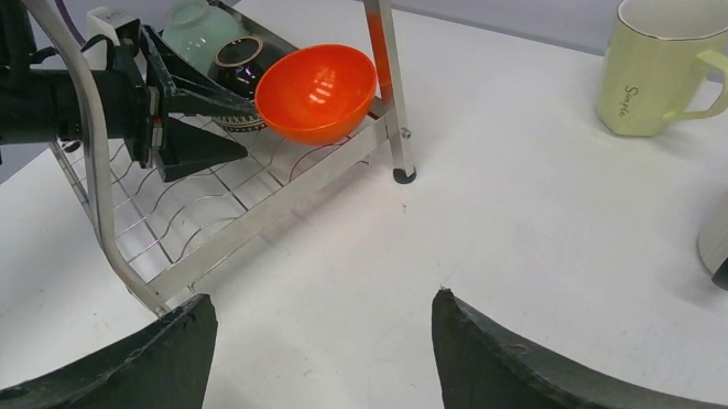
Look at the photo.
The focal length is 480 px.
Operator: Which border of the frame, left or right, lies furthest from the mug at (677, 18)?
Robot: left
Operator: If the camera image were accidentally flipped horizontally twice, which side of the gripper would the mug at (677, 18) be on, right or left?
Robot: right
